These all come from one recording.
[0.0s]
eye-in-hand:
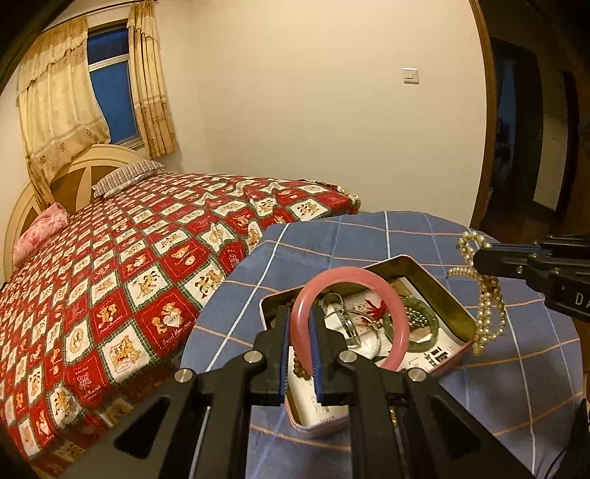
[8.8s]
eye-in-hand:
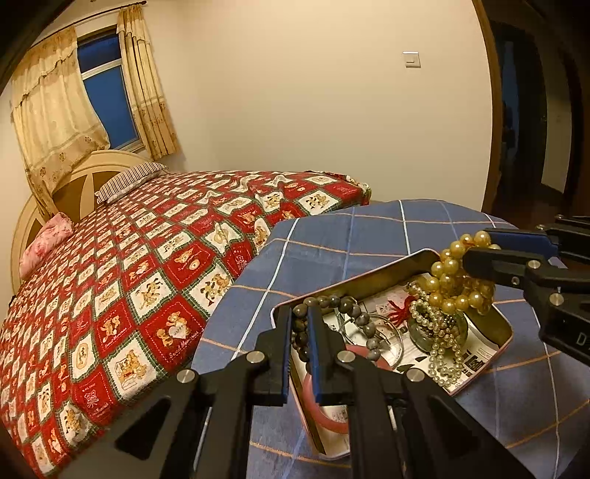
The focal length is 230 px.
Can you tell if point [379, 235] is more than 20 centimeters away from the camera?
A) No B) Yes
B)
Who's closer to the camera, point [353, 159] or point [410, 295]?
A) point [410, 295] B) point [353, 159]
A)
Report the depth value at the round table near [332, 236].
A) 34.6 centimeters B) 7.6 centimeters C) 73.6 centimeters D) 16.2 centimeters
A)
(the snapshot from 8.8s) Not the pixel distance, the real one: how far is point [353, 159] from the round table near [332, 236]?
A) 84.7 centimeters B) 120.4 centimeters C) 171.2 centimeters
B)
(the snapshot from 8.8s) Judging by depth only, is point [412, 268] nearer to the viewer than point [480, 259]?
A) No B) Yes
A)
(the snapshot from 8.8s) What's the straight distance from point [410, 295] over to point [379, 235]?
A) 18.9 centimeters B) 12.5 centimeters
B)
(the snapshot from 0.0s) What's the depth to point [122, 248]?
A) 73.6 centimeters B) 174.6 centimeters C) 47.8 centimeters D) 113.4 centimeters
C)
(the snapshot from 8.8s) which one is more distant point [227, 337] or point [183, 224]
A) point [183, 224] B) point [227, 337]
A)
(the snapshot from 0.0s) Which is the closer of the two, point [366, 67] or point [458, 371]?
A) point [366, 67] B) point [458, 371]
B)
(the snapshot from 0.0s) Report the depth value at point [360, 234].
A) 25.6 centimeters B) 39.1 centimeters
B)
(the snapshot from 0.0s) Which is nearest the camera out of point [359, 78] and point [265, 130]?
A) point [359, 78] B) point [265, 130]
A)
